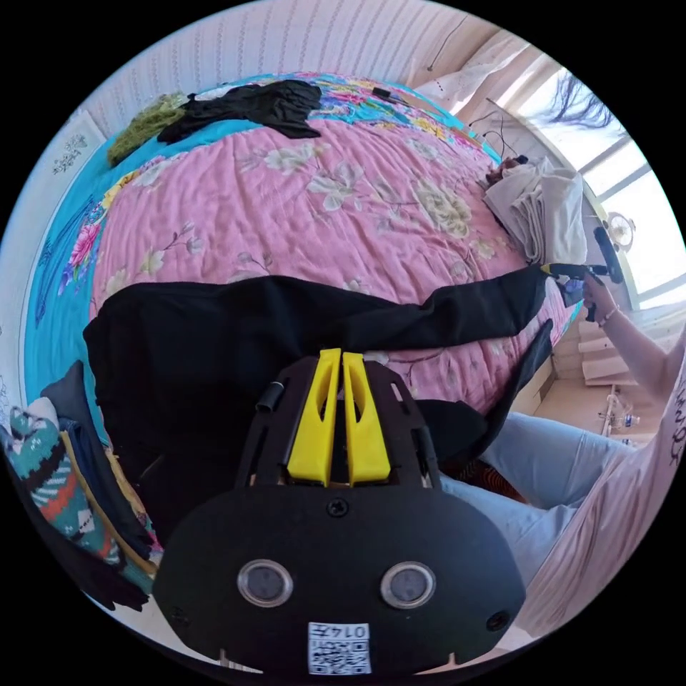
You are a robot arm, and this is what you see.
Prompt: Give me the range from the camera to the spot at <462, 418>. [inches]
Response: Seen from the camera, the spot at <462, 418> lies at a depth of 10.3 in.

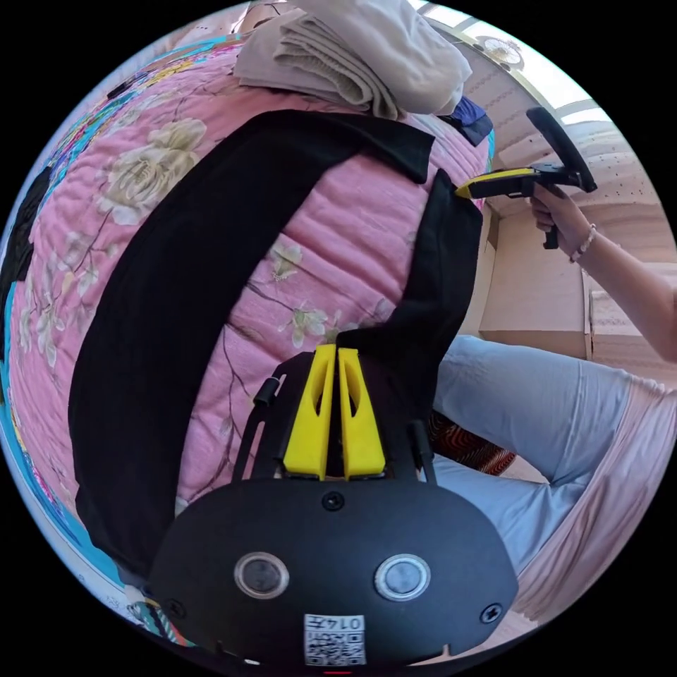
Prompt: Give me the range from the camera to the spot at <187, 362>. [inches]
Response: Seen from the camera, the spot at <187, 362> lies at a depth of 5.8 in.

